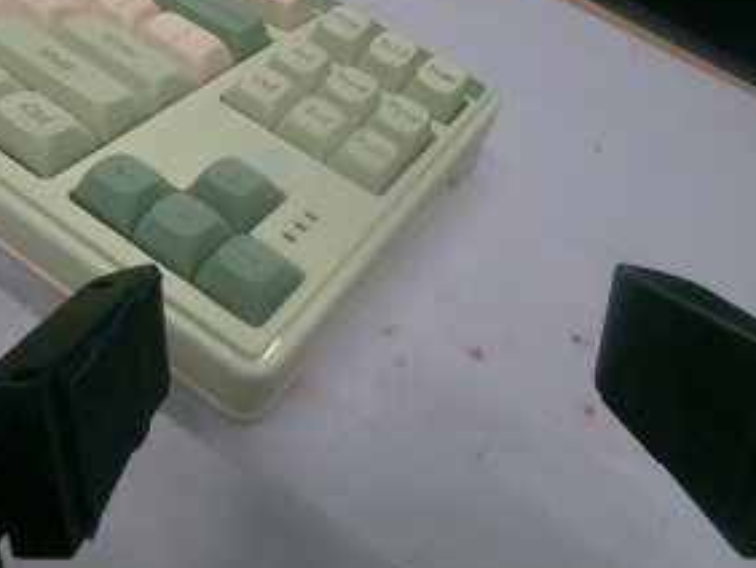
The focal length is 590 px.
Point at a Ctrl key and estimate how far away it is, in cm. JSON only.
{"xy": [30, 127], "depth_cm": 14.1}
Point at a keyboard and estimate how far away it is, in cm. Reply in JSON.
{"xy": [162, 113], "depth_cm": 16.4}
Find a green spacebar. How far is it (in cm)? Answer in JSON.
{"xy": [54, 73], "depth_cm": 15.4}
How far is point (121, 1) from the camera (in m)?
0.183
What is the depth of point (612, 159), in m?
0.271
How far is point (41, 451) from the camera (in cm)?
6.4
